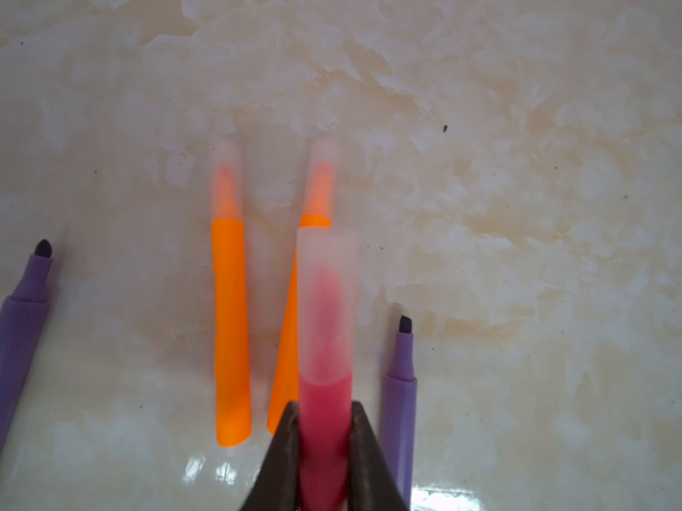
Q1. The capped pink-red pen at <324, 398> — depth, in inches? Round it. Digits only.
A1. 3

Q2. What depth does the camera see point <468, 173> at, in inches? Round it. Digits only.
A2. 6

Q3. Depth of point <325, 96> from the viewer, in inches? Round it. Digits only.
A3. 6

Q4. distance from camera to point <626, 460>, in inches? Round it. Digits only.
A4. 6

